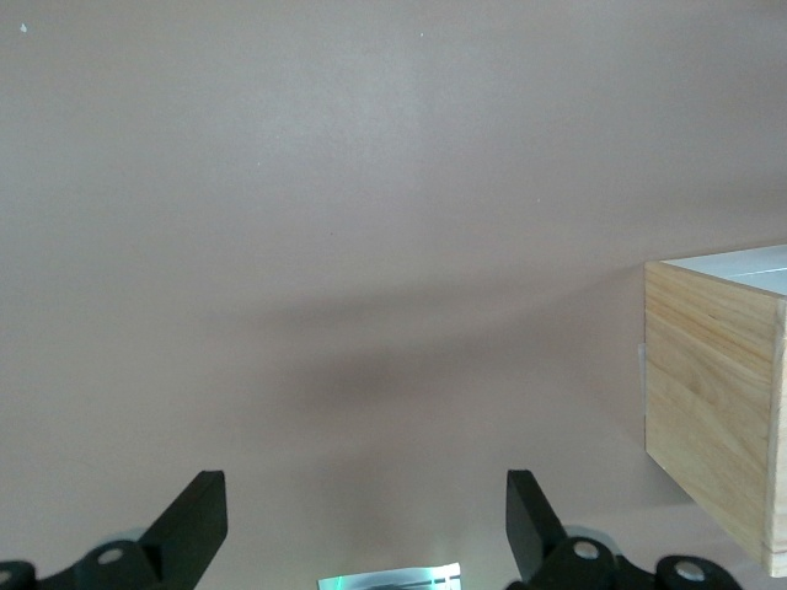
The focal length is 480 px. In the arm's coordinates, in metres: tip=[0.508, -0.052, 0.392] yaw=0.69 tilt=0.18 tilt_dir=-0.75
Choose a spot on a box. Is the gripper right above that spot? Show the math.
Box: pixel (715, 307)
Going straight down, the gripper lands at: (379, 263)
Gap right in the picture ≈ 0.323 m
Gap up in the picture ≈ -0.030 m
Picture right, in the arm's axes = (cos(yaw), sin(yaw)) = (cos(0.69), sin(0.69)) = (0.771, 0.637)
Picture up, in the arm's axes = (-sin(yaw), cos(yaw)) = (-0.637, 0.771)
Move = gap right × picture right + gap up × picture up = 0.323 × (0.771, 0.637) + (-0.030) × (-0.637, 0.771) = (0.268, 0.183) m
New position = tip + move = (0.508, -0.052) + (0.268, 0.183) = (0.776, 0.131) m
Distance to move = √(0.268² + 0.183²) = 0.325 m
Lined up (within 0.02 m)? 0.325 ≥ 0.02, so no
